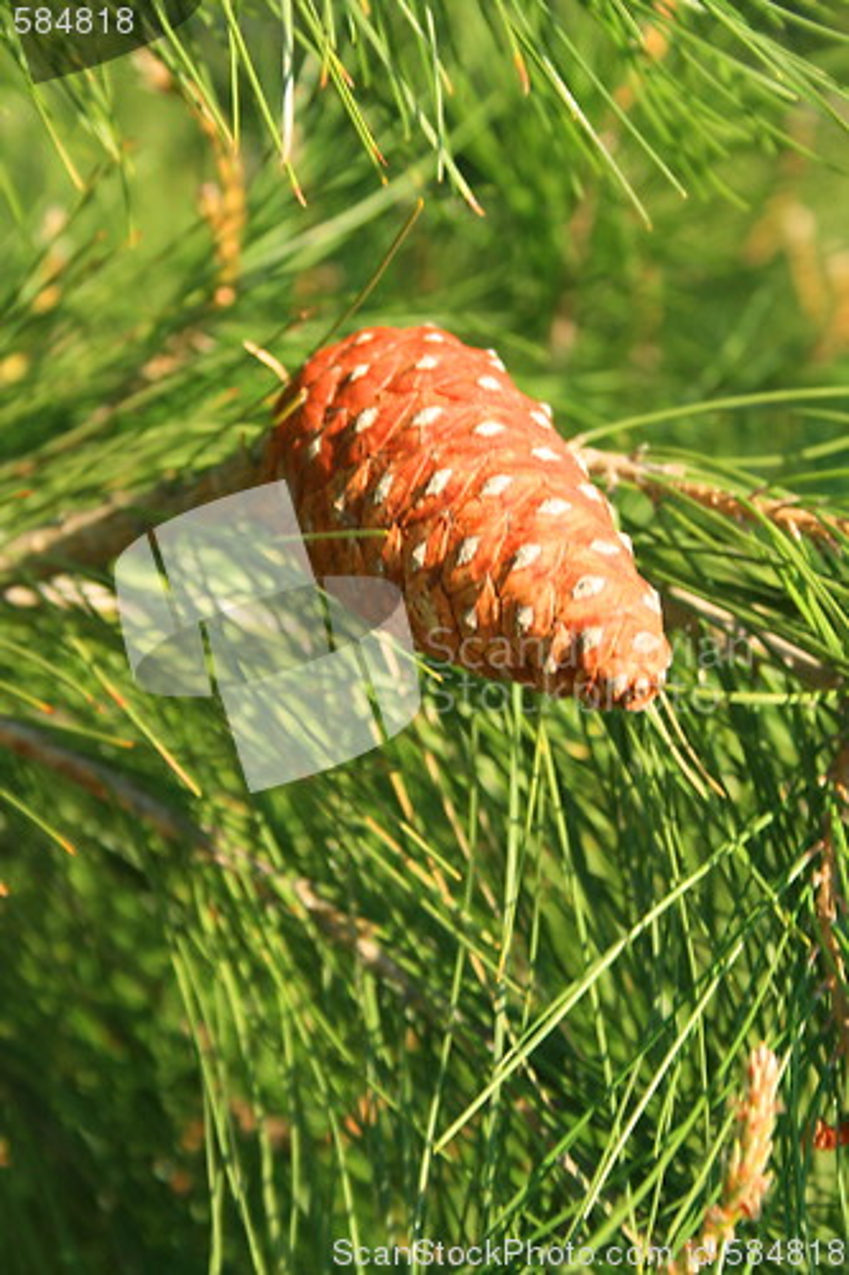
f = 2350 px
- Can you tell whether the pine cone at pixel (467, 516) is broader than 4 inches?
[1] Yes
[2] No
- 2
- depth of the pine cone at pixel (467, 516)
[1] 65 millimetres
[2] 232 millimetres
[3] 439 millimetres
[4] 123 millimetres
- 3
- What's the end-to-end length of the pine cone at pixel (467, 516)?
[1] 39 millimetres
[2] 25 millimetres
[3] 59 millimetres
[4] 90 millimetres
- 4
